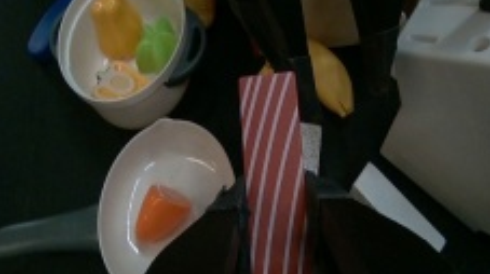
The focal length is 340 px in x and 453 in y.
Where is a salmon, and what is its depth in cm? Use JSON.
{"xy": [275, 206], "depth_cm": 12.6}
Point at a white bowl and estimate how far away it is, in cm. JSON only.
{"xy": [186, 156], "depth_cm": 29.9}
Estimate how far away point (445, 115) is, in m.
0.209
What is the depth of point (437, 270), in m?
0.076
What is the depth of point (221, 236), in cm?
9.7
